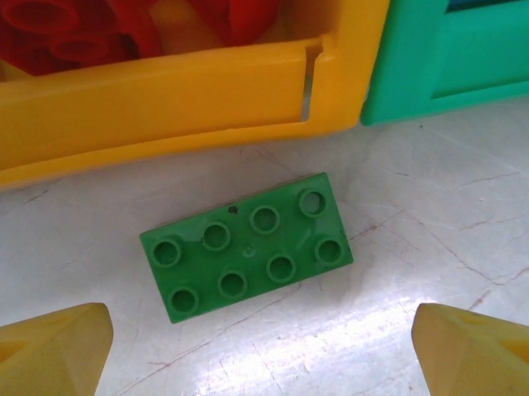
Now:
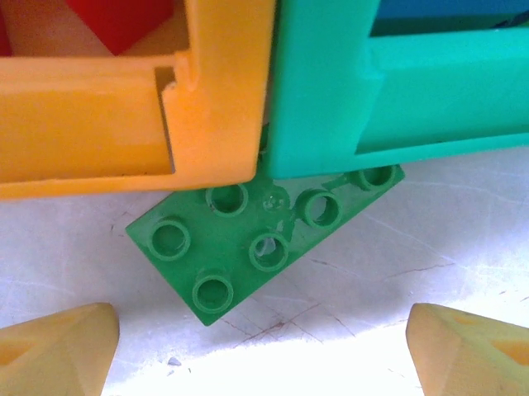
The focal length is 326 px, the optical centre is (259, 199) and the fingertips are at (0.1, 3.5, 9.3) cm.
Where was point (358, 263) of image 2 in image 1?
[434, 174]
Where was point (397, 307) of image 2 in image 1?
[471, 211]
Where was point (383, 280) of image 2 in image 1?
[457, 188]
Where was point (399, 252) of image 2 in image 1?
[469, 164]
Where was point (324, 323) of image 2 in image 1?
[409, 226]
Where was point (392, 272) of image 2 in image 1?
[464, 181]
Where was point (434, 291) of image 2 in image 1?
[502, 197]
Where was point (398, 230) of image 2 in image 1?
[466, 145]
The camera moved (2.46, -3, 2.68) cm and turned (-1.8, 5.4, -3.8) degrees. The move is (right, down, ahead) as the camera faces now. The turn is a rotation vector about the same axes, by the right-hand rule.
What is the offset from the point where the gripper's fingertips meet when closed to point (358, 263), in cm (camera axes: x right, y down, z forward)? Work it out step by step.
Same point in image 1: (434, 174)
Lens distortion: small
Without the rotation = (434, 174) rotated by (1.8, -5.4, 3.8) degrees = (398, 175)
Shift in y = 175 − 263 = -88 px
Pixels from centre = 175 − 199 = -24 px
Depth = (focal length × move down − pixels from centre × move ahead) ÷ shift = (326 × (-3) − (-24) × 2.68) ÷ (-88) = (-978 − (-64.32)) ÷ (-88) = -913.68 ÷ (-88) = 10.4 cm
Right of the camera = (x − centre x) × depth ÷ focal length = (358 − 259) × 10.4 ÷ 326 = 3.2 cm
Down from the camera = (y − centre y) × depth ÷ focal length = (263 − 199) × 10.4 ÷ 326 = 2.0 cm
From the fingertips = (right, down, depth) − fingertips = (3.2, 2.0, 10.4) − (0.1, 3.5, 9.3) = (3.1, -1.5, 1.1) cm
Is that point where the fingertips would close? no
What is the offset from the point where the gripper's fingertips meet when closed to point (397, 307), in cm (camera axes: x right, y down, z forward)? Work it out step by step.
Same point in image 1: (471, 211)
Lens distortion: small
Without the rotation = (471, 211) rotated by (1.8, -5.4, 3.8) degrees = (429, 213)
Shift in y = 213 − 307 = -94 px
Pixels from centre = 213 − 199 = 14 px
Depth = (focal length × move down − pixels from centre × move ahead) ÷ shift = (326 × (-3) − 14 × 2.68) ÷ (-94) = (-978 − 37.52) ÷ (-94) = -1015.52 ÷ (-94) = 10.8 cm
Right of the camera = (x − centre x) × depth ÷ focal length = (397 − 259) × 10.8 ÷ 326 = 4.6 cm
Down from the camera = (y − centre y) × depth ÷ focal length = (307 − 199) × 10.8 ÷ 326 = 3.6 cm
From the fingertips = (right, down, depth) − fingertips = (4.6, 3.6, 10.8) − (0.1, 3.5, 9.3) = (4.5, 0.1, 1.5) cm
Is that point where the fingertips would close? maybe
